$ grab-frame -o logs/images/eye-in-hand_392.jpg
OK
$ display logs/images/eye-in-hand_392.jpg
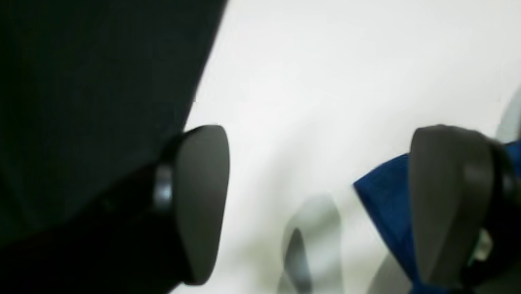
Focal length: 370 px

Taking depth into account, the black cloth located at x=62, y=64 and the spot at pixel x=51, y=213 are 8.2 centimeters apart.
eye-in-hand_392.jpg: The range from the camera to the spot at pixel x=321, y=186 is 18.4 centimeters.
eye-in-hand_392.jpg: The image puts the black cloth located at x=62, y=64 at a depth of 23.2 centimeters.
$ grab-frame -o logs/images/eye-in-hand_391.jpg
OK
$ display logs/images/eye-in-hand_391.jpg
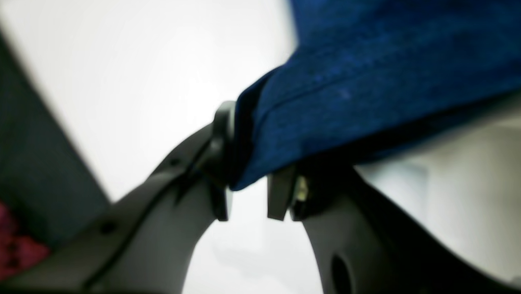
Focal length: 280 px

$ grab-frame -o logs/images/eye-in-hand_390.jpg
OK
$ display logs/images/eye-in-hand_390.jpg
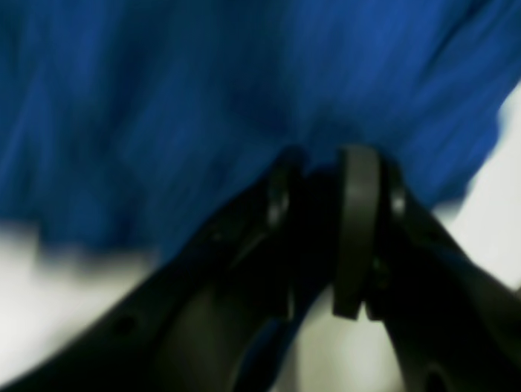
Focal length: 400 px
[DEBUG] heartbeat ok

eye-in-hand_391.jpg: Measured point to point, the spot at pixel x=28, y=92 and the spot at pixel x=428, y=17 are 33.2 centimeters apart.
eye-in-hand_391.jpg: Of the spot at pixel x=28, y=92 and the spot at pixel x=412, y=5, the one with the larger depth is the spot at pixel x=28, y=92.
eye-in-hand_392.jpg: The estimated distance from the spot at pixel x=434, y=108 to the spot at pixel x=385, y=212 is 6.0 centimeters.
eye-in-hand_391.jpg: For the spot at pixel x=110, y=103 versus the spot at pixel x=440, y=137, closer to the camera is the spot at pixel x=440, y=137.
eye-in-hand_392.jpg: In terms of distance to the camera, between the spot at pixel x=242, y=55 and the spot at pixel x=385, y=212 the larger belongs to the spot at pixel x=242, y=55.
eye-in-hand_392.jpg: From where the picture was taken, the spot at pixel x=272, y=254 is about 18.1 centimeters away.
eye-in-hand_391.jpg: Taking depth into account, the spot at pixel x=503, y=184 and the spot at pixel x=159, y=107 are 19.3 centimeters apart.
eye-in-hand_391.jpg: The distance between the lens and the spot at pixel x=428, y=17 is 9.8 centimeters.
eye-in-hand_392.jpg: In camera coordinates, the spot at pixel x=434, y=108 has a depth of 18.0 centimeters.
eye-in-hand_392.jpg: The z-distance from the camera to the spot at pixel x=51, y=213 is 21.2 centimeters.
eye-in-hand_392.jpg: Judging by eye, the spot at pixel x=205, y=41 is 21.7 centimeters from the camera.
